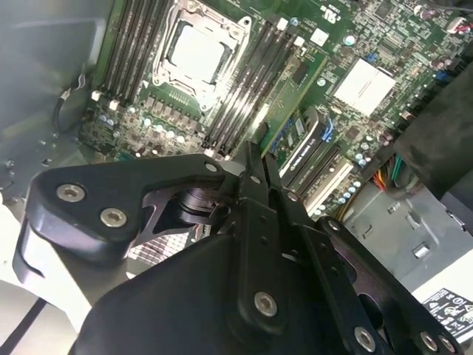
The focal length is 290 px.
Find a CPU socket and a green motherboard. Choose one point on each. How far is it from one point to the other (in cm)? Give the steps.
CPU socket: at (202, 44), depth: about 28.0 cm
Green motherboard: at (335, 73), depth: about 28.8 cm
Offset across the image: about 13.3 cm
Depth offset = 28.8 - 28.0 = 0.8 cm
Distance = sqrt(offset across the image^2 + depth offset^2) = sqrt(13.3^2 + 0.8^2) = 13.3 cm
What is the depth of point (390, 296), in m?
0.095
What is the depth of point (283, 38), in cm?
27.5
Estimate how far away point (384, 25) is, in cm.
26.4
